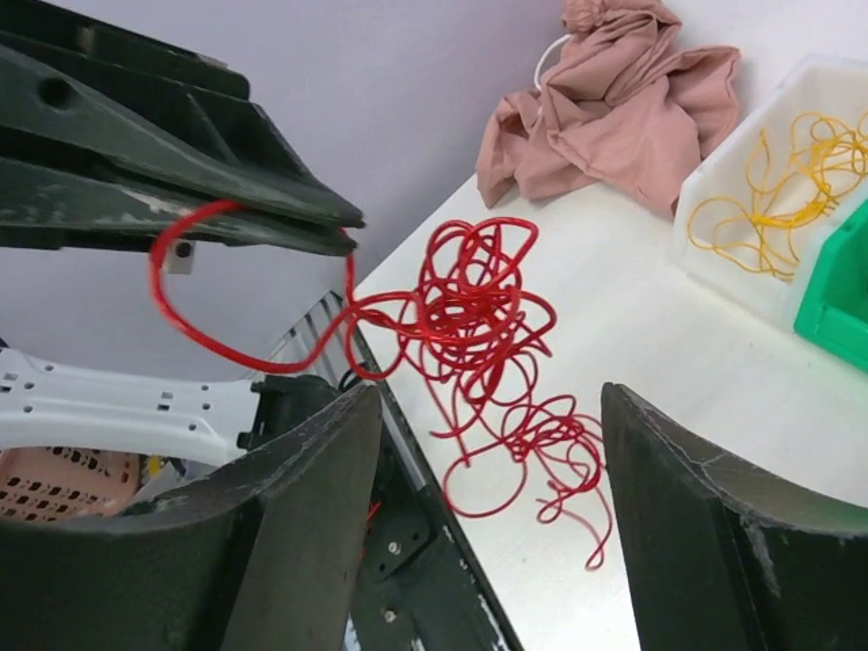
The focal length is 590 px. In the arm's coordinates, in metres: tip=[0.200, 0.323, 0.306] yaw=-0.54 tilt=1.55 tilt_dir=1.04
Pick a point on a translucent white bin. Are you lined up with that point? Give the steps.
Translucent white bin: pixel (833, 87)
Spot straight below the gripper: (750, 613)
Offset right in the picture ~ 0.161 m
Offset up in the picture ~ 0.326 m
Picture right, in the arm's axes = (cos(yaw), sin(yaw)) = (cos(-0.54), sin(-0.54)) = (0.858, -0.514)
Picture up, in the arm's axes = (-sin(yaw), cos(yaw)) = (0.514, 0.858)
Move = offset right * picture right + offset up * picture up = 0.161 * (0.858, -0.514) + 0.326 * (0.514, 0.858) = (0.306, 0.197) m
New position = tip + move = (0.200, 0.323) + (0.306, 0.197) = (0.506, 0.520) m
Distance to move = sqrt(0.306**2 + 0.197**2) = 0.364 m
Lined up (within 0.02 m)? 0.364 >= 0.02, so no
